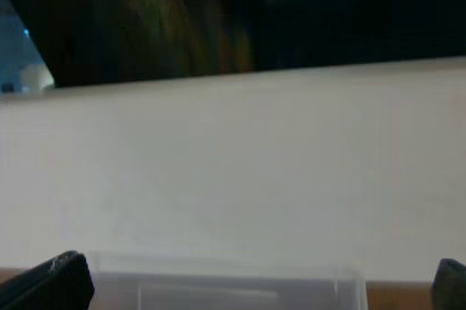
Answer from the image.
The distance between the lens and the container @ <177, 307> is forty-six centimetres.
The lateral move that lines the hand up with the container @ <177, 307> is ten centimetres to the left.
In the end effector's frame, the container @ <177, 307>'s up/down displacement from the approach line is thirty centimetres down.
